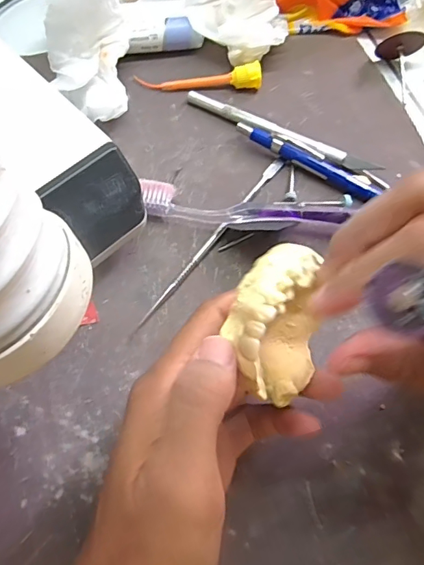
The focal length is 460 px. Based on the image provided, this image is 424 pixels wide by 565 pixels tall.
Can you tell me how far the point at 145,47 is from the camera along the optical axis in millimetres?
331

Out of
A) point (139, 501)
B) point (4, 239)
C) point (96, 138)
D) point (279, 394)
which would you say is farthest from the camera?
point (96, 138)

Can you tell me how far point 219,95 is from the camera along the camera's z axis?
0.329 metres

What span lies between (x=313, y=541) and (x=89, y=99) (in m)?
0.283

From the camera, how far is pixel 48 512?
0.697ft

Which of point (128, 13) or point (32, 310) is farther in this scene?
point (128, 13)

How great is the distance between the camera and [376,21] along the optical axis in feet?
1.184

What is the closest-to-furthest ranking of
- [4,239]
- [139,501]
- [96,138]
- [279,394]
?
[4,239]
[139,501]
[279,394]
[96,138]

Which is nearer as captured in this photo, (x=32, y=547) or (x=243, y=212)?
(x=32, y=547)

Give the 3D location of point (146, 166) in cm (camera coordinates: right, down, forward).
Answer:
(-4.5, -7.6, 29.4)

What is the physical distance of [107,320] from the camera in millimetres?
254

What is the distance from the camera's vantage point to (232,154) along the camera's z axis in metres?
0.310

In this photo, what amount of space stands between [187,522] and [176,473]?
0.045 feet

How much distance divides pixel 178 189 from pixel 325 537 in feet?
0.676

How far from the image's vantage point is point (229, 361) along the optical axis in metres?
0.170

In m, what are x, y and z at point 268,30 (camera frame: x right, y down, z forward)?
(0.038, -0.179, 0.327)

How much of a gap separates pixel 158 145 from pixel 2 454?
21.0 cm

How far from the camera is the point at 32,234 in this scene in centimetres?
12.0

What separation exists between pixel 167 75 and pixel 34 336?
27.4 cm

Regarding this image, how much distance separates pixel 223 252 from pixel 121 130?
0.375 ft

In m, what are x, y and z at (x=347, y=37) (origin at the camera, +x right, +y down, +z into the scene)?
(0.103, -0.192, 0.368)

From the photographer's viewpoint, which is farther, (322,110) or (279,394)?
(322,110)

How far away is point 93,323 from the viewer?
25.1 centimetres
